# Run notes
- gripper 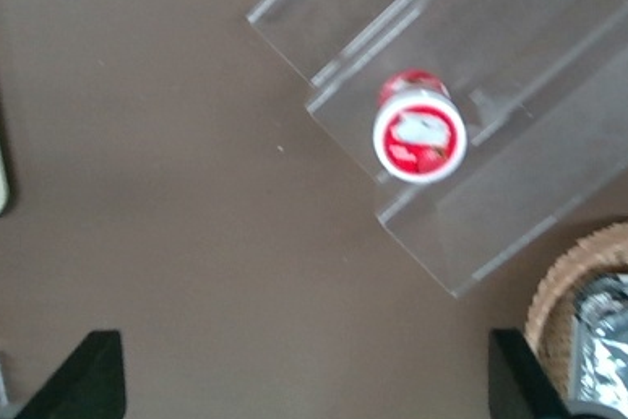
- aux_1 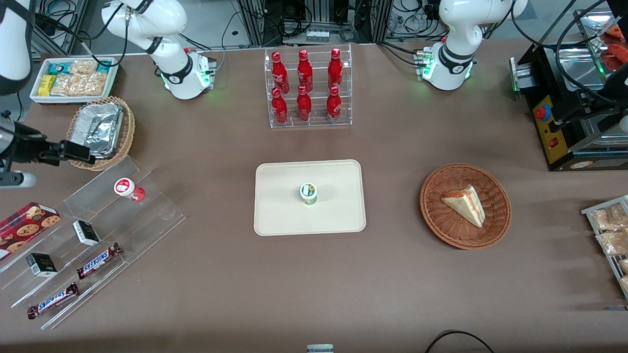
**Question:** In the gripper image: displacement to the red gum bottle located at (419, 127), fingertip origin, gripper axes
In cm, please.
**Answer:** The red gum bottle located at (419, 127) is 5 centimetres to the right, 2 centimetres up and 22 centimetres forward.

